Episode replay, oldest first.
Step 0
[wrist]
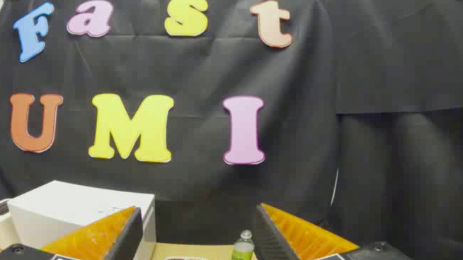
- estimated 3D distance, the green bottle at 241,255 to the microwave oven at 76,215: 48 cm
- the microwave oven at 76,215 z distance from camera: 45 cm
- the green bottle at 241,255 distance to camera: 56 cm
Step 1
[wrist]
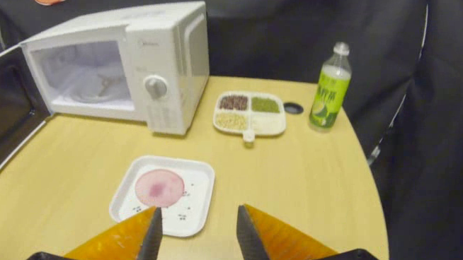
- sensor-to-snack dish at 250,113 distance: 51 cm
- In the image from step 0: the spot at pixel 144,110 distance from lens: 87 cm
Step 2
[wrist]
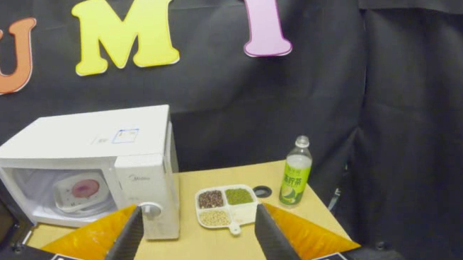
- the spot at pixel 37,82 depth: 56 cm
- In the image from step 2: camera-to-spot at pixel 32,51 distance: 51 cm
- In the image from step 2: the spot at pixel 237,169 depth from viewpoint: 74 cm
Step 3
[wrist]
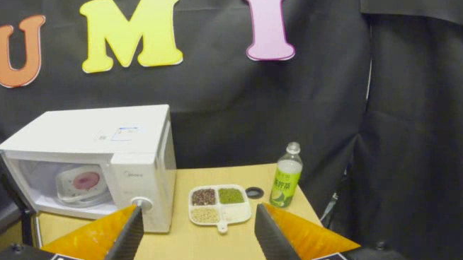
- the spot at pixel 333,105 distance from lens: 83 cm
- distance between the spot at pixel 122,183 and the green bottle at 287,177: 36 cm
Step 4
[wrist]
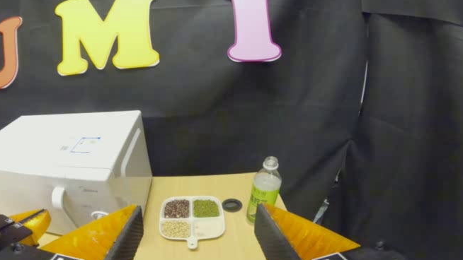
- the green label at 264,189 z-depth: 45 cm
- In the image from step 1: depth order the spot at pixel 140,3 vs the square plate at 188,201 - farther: The spot at pixel 140,3
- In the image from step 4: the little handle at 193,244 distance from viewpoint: 44 cm
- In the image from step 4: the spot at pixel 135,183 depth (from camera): 46 cm
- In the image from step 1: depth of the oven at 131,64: 33 cm
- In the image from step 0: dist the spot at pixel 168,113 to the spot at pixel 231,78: 31 cm
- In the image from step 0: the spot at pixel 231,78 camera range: 92 cm
